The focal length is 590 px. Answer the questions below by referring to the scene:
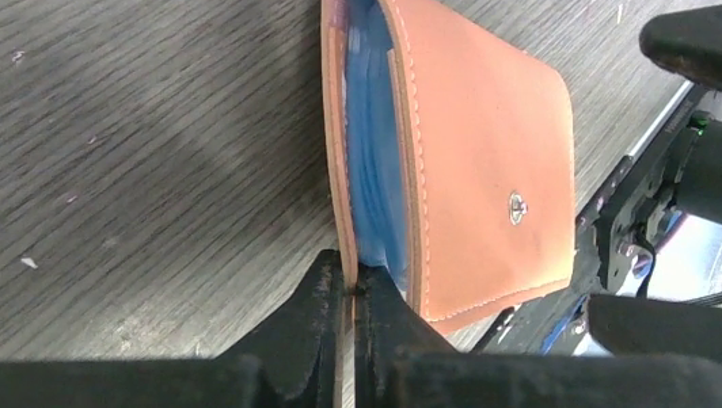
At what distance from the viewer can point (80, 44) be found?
0.322 feet

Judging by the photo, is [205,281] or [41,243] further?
[205,281]

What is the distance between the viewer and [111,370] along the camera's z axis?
0.110 feet

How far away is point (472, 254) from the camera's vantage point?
0.130 metres

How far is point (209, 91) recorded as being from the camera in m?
0.120

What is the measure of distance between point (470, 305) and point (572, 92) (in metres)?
0.153

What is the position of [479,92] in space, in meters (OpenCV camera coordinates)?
(0.028, -0.026, 0.136)

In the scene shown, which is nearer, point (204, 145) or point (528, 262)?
point (204, 145)

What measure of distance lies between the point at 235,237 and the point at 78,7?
0.203 ft

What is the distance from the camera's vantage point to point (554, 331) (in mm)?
336

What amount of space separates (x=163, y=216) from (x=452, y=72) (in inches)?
2.71

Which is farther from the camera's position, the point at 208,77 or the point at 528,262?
the point at 528,262

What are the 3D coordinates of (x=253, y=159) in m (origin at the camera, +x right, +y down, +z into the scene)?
(-0.025, -0.010, 0.134)

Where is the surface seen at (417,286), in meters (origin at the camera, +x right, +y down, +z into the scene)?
(0.011, 0.016, 0.114)

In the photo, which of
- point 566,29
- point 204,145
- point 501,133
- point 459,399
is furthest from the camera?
point 566,29

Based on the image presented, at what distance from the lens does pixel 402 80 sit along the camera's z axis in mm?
113

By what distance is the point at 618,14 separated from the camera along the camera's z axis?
257mm

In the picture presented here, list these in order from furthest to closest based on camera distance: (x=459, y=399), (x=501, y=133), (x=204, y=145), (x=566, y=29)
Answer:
(x=566, y=29) → (x=501, y=133) → (x=204, y=145) → (x=459, y=399)

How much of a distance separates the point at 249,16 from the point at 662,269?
48.5 cm

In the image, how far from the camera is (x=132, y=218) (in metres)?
0.117

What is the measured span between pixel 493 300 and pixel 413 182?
0.145 ft

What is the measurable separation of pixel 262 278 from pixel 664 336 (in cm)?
10.1

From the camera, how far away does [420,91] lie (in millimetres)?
116
